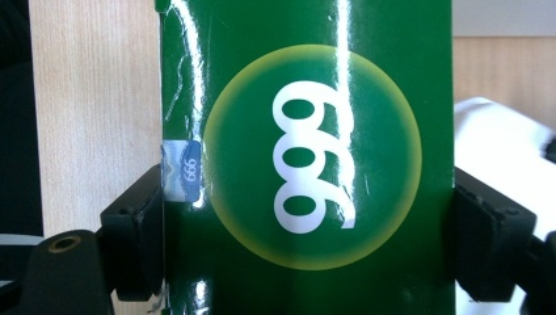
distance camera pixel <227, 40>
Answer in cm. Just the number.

7.6

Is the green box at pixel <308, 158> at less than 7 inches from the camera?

Yes.

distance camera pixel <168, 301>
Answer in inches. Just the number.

3.1

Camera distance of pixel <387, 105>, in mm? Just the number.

77

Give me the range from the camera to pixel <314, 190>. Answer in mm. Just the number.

77

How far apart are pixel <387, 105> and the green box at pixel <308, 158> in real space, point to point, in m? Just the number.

0.026

